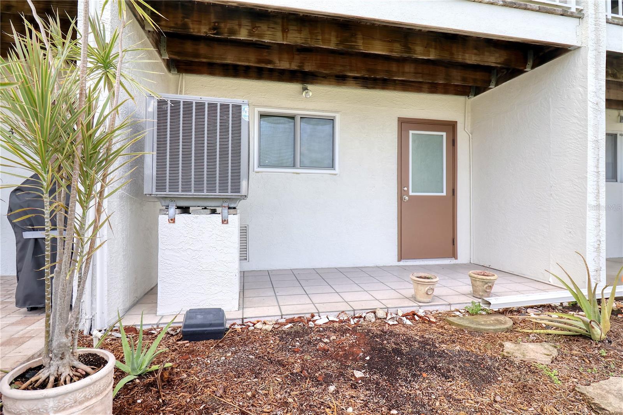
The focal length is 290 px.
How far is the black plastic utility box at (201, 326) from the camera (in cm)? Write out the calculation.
Opposite edges: (182, 324), (225, 324)
Actual size ≈ 30.6 cm
Size in the image = 225 − 182 = 43 px
Depth = focal length × actual size / size in the image = 290 × 30.6 / 43 = 206.4 cm
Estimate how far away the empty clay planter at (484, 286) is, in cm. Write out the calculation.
Opposite edges: (468, 276), (497, 276)
Actual size ≈ 27.8 cm
Size in the image = 497 − 468 = 29 px
Depth = focal length × actual size / size in the image = 290 × 27.8 / 29 = 278.0 cm
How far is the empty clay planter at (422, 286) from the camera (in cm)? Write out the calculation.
Opposite edges: (424, 273), (424, 303)
Actual size ≈ 27.7 cm
Size in the image = 303 − 273 = 30 px
Depth = focal length × actual size / size in the image = 290 × 27.7 / 30 = 267.8 cm
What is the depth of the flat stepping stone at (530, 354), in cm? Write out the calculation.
Opposite edges: (503, 352), (557, 353)
Actual size ≈ 36.9 cm
Size in the image = √((557 − 503)² + (353 − 352)²) = 54 px
Depth = focal length × actual size / size in the image = 290 × 36.9 / 54 = 198.2 cm
